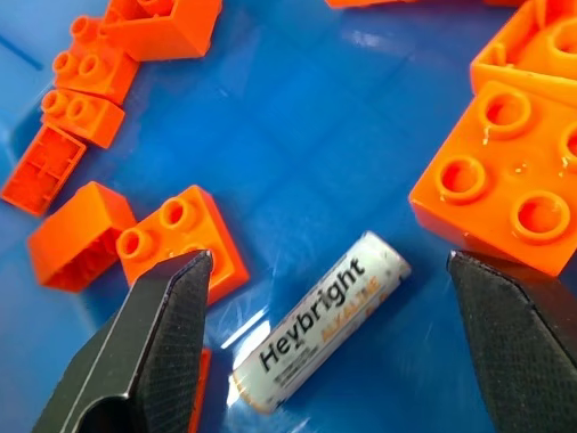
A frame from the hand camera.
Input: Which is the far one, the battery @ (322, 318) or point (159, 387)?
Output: battery @ (322, 318)
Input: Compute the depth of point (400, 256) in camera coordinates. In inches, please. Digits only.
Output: 4.1
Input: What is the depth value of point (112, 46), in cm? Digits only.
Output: 17.0
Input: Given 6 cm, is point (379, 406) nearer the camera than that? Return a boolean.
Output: false
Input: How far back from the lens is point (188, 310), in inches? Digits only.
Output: 3.3
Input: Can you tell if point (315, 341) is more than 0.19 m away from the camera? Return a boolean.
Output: false
